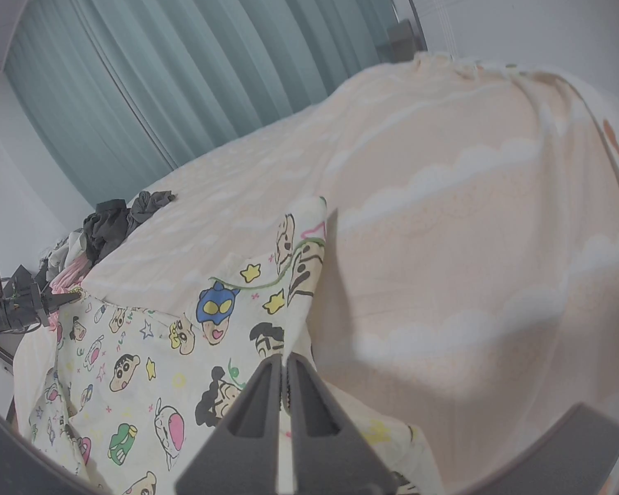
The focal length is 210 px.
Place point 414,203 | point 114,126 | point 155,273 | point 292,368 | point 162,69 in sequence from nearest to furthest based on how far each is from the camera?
point 292,368 → point 414,203 → point 155,273 → point 162,69 → point 114,126

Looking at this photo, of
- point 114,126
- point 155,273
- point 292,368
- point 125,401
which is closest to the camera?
point 292,368

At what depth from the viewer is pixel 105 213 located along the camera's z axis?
1.595 ft

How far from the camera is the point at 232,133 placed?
1220 millimetres

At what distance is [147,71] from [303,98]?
105.0 centimetres

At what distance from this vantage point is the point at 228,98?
3.494 ft

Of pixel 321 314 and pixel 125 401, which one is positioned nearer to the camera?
pixel 321 314

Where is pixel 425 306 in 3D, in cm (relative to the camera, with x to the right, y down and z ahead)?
(5.1, 2.5, 8.6)

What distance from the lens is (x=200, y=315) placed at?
0.156 meters

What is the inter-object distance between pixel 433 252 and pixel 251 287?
0.137 metres

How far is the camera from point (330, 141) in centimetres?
27.6

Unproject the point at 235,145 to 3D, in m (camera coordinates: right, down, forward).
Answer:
(-0.329, -0.469, 0.871)

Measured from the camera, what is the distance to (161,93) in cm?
99.0

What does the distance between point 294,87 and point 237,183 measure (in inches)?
38.63

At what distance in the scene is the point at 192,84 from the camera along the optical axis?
0.981 m

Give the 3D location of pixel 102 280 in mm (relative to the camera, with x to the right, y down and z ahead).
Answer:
(-523, 89, 387)

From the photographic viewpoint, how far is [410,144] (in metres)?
0.124

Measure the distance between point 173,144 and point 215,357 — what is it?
1.676 metres

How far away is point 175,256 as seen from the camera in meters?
0.302

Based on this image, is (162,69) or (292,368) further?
(162,69)

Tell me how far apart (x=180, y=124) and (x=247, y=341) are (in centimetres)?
160.2

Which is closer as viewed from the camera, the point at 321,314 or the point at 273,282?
the point at 321,314

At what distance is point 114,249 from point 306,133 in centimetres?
68.9
